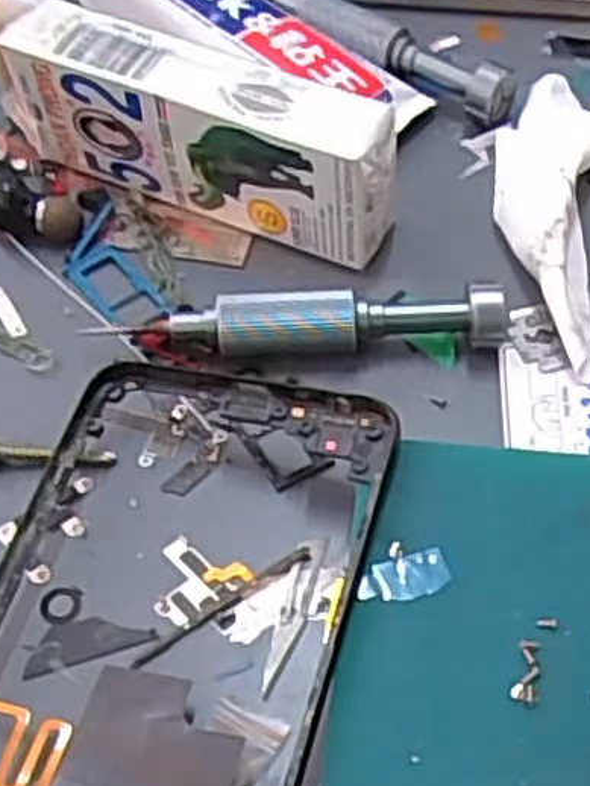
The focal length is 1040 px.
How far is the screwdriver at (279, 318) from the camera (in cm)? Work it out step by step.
Edge pixels: (100, 332), (508, 315)
Real size across the view ≈ 10.5 cm
Apparent size = √((508 - 100)² + (332 - 315)²) = 408 px
Depth = focal length × real size / apparent size = 1040 × 10.5 / 408 = 26.8 cm
